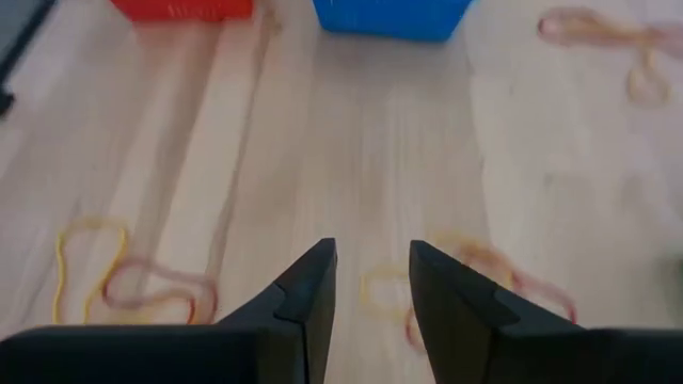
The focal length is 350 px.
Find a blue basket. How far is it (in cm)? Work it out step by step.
Location: (407, 19)
Edges: (319, 20), (459, 20)
Size in the image = 459 - 319 = 140 px
Physical size ≈ 12.8 cm
Distance = focal length · physical size / size in the image = 350 · 12.8 / 140 = 32.0 cm
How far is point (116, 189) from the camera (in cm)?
26.3
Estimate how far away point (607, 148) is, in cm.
27.7
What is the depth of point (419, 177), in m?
0.266
